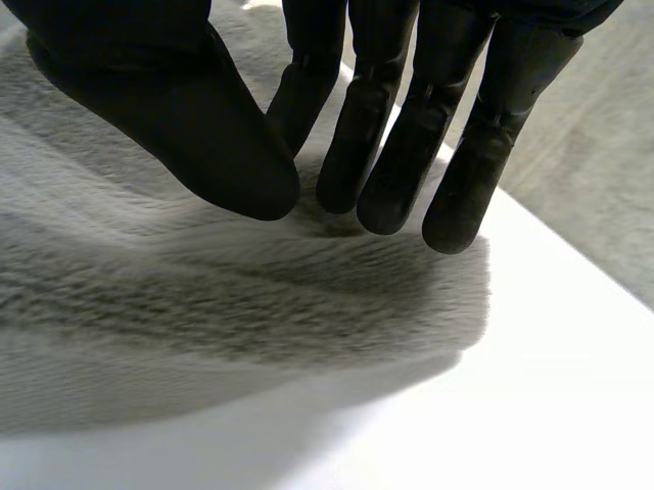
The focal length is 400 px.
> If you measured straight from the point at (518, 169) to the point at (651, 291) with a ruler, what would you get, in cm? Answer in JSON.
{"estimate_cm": 22.6}
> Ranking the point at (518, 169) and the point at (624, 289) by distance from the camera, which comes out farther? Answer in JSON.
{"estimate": "point at (518, 169)"}
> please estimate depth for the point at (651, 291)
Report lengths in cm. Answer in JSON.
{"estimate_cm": 49.3}
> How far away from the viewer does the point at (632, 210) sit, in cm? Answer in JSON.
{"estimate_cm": 50.2}
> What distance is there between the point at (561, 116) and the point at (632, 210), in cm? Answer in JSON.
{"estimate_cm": 15.3}
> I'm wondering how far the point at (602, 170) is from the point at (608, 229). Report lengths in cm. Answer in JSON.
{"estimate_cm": 7.6}
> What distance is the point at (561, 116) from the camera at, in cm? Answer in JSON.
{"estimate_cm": 54.6}
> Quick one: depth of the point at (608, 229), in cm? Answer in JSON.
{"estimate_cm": 51.9}
